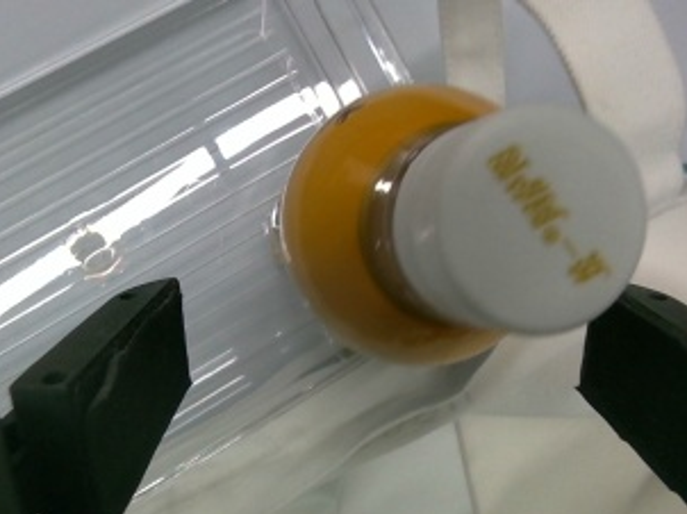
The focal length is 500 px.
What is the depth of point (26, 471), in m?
0.064
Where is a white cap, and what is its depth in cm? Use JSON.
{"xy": [519, 224], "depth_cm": 6.0}
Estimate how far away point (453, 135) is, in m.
0.064
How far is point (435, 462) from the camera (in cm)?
24.5
